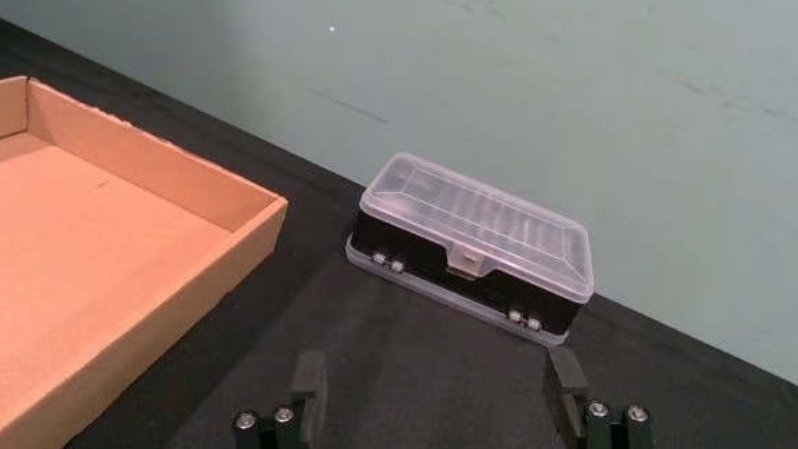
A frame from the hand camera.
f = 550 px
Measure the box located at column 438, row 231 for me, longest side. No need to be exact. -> 6 inches.
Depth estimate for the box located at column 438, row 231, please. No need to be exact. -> Roughly 13 inches from the viewpoint.
